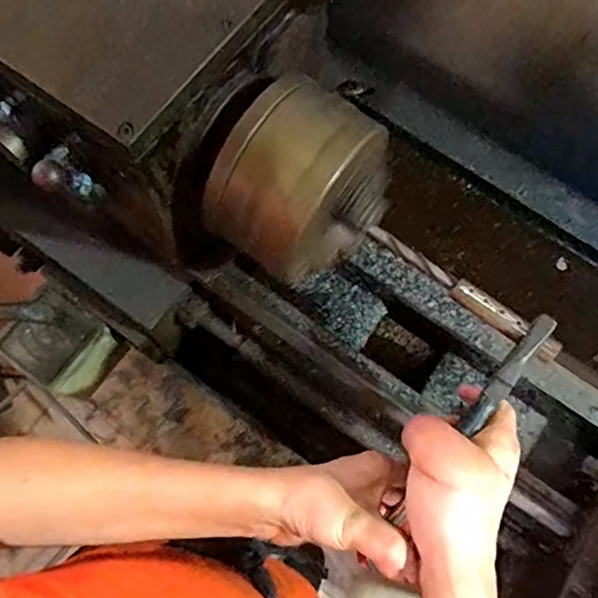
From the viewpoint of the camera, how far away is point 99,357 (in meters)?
0.60

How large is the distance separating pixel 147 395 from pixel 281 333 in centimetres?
99.0

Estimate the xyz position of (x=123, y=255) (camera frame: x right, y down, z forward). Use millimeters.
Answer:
(-167, -41, 547)

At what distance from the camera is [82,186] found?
0.39 meters

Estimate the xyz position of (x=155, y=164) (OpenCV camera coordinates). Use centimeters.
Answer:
(-8.8, -8.2, 35.2)

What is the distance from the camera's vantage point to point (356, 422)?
1.684 ft

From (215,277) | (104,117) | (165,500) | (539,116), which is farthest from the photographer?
(539,116)

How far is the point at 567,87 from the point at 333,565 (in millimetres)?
1097

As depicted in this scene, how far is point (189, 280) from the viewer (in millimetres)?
527

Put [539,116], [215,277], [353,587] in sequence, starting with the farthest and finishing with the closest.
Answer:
[353,587], [539,116], [215,277]

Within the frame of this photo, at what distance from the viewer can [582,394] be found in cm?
49.3

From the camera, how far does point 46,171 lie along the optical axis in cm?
35.3

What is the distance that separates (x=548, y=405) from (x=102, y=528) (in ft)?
1.27

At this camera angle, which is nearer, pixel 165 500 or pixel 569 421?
pixel 165 500

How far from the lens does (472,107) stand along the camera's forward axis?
2.381 ft

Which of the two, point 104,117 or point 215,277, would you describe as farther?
point 215,277

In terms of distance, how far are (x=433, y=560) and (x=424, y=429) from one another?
0.07 metres

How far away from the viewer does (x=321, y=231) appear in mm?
370

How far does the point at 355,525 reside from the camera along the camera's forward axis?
13.45 inches

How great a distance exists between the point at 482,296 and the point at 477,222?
40.6cm

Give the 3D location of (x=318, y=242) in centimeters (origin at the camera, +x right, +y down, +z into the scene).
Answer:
(1.3, -3.7, 37.8)

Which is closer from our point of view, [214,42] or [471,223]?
[214,42]

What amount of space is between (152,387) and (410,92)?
95.5 centimetres
